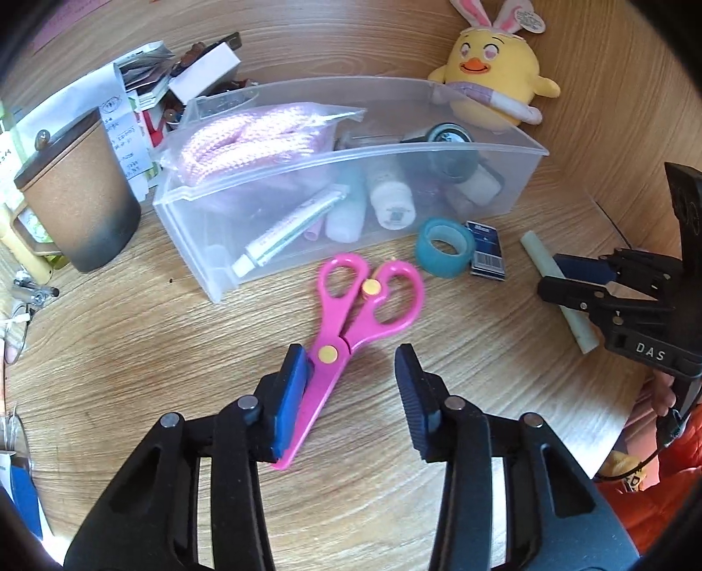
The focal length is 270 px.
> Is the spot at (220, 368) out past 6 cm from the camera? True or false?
true
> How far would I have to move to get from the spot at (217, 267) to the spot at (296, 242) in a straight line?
4.5 cm
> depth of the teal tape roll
16.3 cm
